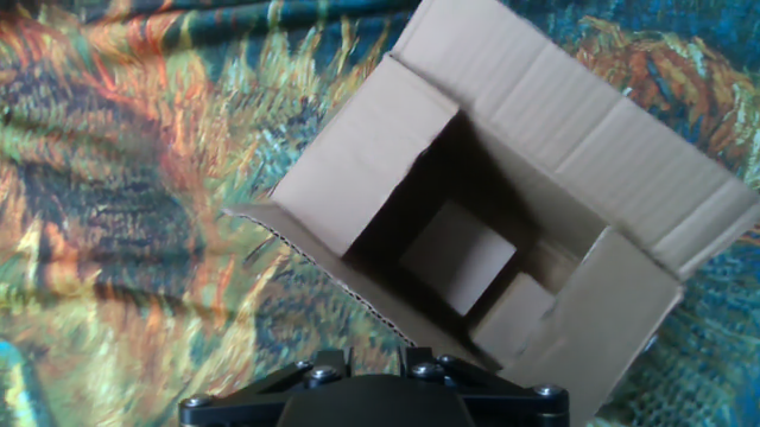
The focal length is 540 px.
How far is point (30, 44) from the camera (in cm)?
47.0
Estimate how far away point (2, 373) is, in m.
0.447
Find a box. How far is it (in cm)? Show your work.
Location: (481, 128)
Edges: (352, 98), (656, 326)
Apparent size = √((656 − 352)² + (326 − 98)²) = 380 px
Physical size ≈ 20.3 cm
Distance from the camera = focal length × physical size ÷ apparent size = 540 × 20.3 ÷ 380 = 28.8 cm
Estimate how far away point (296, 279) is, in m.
0.436
